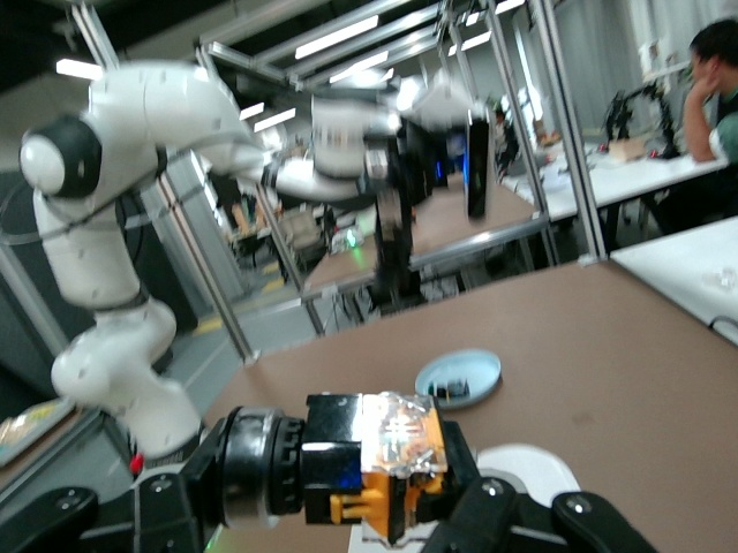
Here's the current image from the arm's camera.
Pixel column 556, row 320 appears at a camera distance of 1054 mm.
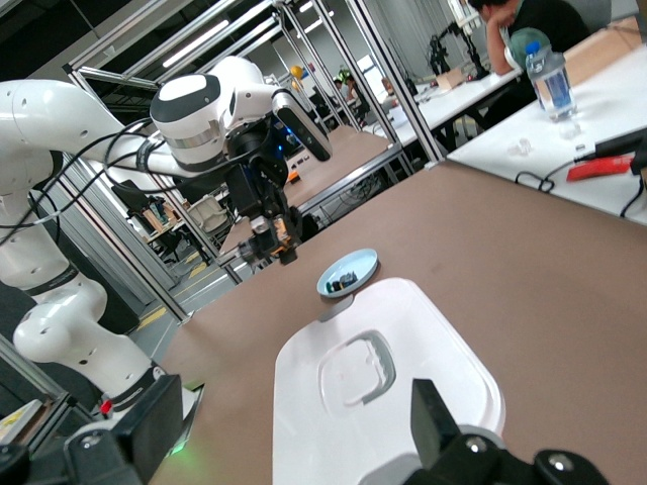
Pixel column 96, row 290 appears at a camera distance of 843 mm.
